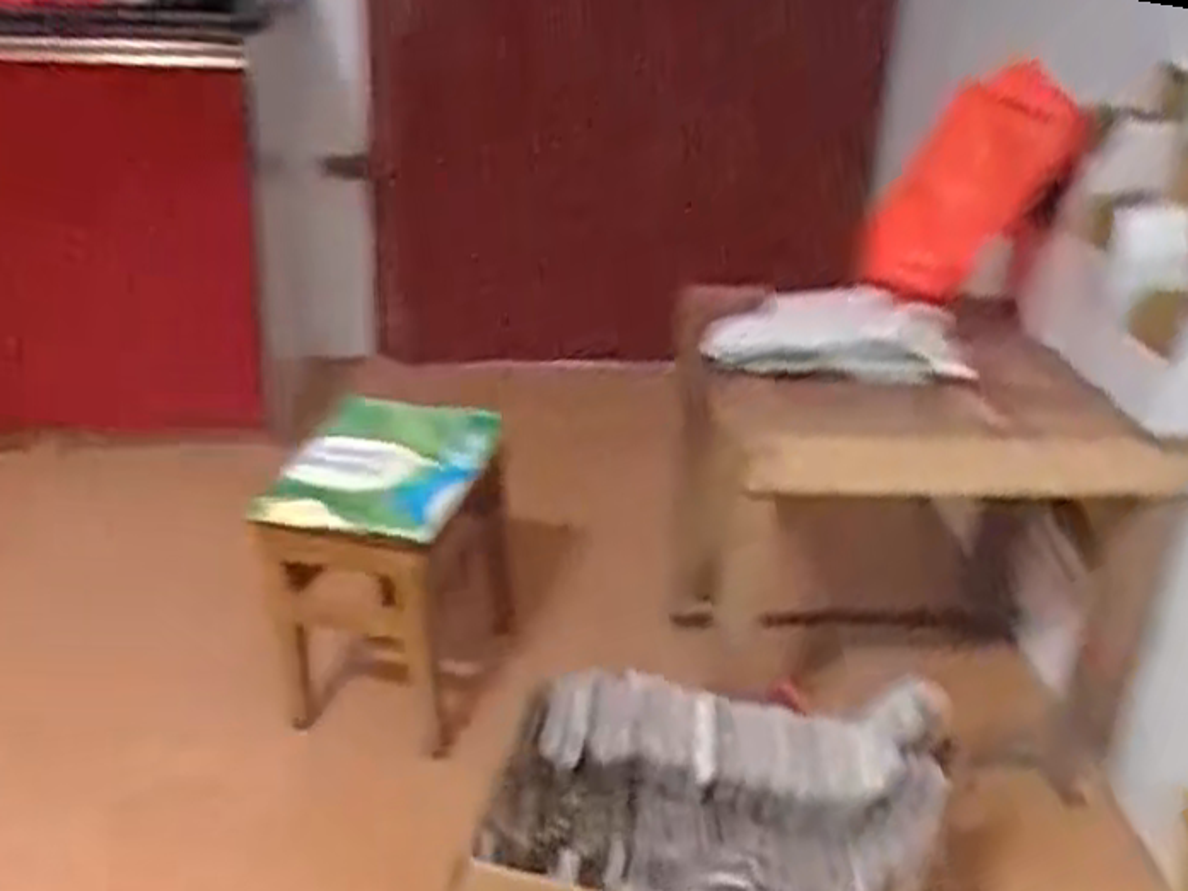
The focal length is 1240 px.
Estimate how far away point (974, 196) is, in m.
1.520
